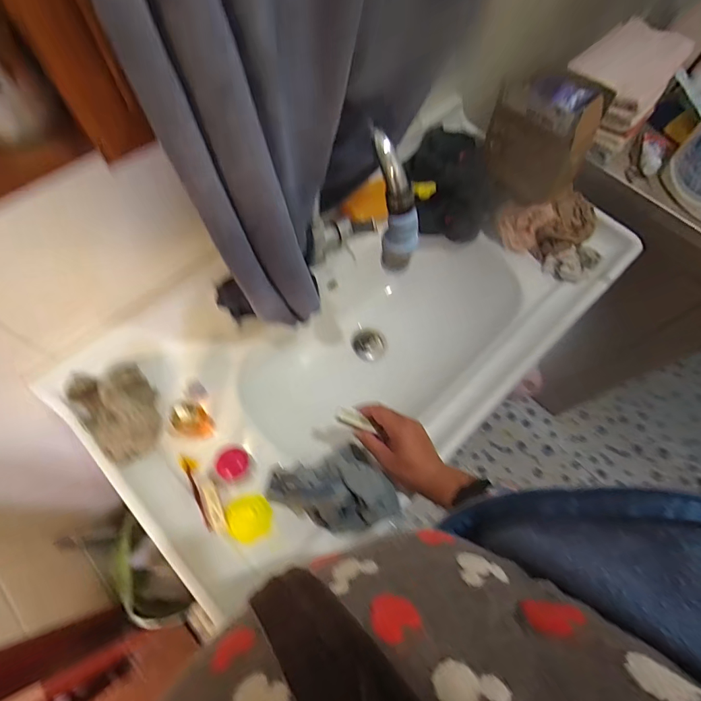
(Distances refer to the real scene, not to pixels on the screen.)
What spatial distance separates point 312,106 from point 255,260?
165 millimetres

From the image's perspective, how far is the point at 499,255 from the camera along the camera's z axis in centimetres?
73.7

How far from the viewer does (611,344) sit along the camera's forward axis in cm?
117.0

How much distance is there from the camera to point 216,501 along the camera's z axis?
55.8 centimetres

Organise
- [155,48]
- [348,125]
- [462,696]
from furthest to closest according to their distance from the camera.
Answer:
[348,125] → [155,48] → [462,696]

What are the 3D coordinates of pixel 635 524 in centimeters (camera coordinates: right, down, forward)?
(14.8, 9.0, 20.8)

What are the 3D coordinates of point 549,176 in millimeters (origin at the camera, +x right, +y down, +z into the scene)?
(334, -291, 670)

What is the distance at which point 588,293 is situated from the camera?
687mm

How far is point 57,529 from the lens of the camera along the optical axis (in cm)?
91.0

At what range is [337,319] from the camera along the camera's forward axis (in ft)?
2.620

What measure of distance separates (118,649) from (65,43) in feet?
4.347

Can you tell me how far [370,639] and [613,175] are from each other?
3.036 feet

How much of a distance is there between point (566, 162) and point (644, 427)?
1.183 m

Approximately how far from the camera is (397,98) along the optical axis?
0.468 m

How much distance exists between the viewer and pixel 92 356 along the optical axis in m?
0.575

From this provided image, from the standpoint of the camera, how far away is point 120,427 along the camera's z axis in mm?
533

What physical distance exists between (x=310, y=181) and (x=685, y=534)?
436 millimetres

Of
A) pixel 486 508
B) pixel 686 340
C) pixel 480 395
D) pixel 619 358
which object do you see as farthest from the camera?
pixel 619 358

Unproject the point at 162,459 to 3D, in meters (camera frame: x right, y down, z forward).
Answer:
(-0.271, 0.157, 0.578)

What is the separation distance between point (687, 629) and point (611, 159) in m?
0.878

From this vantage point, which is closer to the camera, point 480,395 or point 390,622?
point 390,622

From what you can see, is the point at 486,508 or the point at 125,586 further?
the point at 125,586

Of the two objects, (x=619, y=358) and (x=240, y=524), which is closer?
(x=240, y=524)
